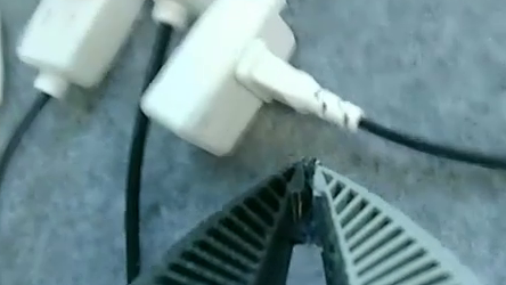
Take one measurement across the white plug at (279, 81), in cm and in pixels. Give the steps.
Physical size ≈ 4.4 cm
Edges: (244, 56), (345, 128)
Size in pixels = sqrt((345 - 244)^2 + (128 - 56)^2) = 124 px
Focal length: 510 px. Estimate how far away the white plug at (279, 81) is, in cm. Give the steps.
Depth = focal length * physical size / size in pixels = 510 * 4.4 / 124 = 18.1 cm
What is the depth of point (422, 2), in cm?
19.5
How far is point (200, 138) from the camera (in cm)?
17.8
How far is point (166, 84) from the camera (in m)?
0.181
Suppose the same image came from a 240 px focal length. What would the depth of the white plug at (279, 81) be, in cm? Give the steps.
Depth = focal length * physical size / size in pixels = 240 * 4.4 / 124 = 8.5 cm
